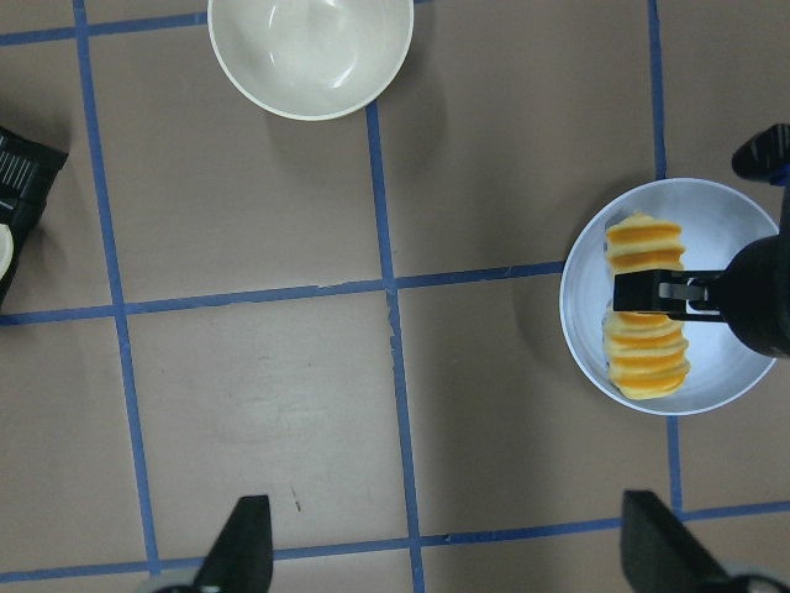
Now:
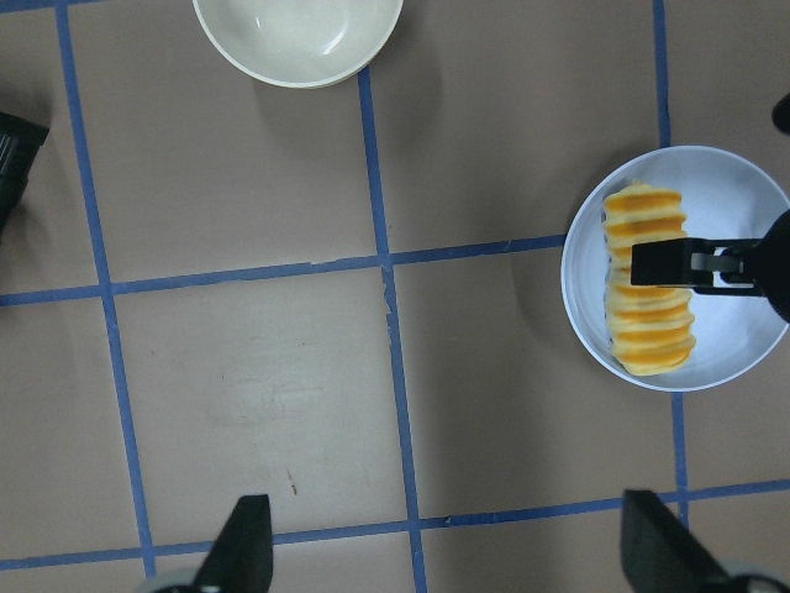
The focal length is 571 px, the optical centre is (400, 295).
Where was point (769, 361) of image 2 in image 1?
[762, 386]
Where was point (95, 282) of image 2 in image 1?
[109, 302]
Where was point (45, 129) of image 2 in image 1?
[64, 154]
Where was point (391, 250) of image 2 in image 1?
[396, 274]
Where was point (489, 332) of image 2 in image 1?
[490, 355]
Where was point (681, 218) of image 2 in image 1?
[680, 250]
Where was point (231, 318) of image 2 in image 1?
[240, 338]
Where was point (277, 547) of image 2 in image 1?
[279, 562]
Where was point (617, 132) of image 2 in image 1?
[615, 164]
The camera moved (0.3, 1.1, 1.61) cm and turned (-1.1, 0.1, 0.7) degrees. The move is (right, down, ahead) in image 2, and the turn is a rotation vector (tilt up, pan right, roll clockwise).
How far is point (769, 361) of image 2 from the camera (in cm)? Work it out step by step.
In image 1: (762, 386)
Lens distortion: small
Without the rotation = (762, 386) rotated by (1.1, -0.1, -0.7) degrees = (761, 370)
Parallax in y = 370 - 361 = 9 px, too small to triangulate
Depth ≈ 50.1 cm
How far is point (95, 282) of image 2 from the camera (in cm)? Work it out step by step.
In image 1: (109, 302)
Lens distortion: small
Without the rotation = (109, 302) rotated by (1.1, -0.1, -0.7) degrees = (108, 295)
Parallax in x = 108 - 95 = 13 px
Pixels from centre = 108 - 400 = -292 px
Depth = (focal length * move right - pixels from centre * move ahead) / parallax = (571 * 0.3 - (-292) * 1.61) / 13 = (171.3 - (-470.12)) / 13 = 641.42 / 13 = 49.3 cm
